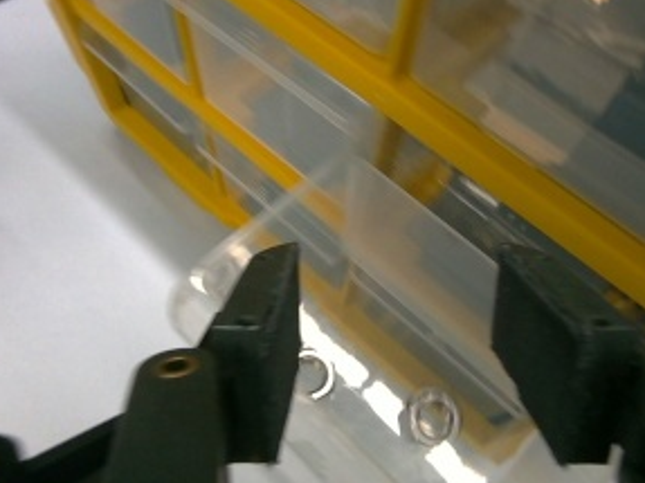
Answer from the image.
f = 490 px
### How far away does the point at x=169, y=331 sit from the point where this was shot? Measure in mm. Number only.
334

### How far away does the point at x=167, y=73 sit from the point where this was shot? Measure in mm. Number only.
285

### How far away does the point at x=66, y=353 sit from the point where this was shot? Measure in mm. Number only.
325

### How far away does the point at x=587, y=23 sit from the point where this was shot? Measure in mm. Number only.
107

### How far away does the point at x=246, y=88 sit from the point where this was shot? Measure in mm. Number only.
234

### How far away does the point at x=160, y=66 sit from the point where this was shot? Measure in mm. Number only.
287

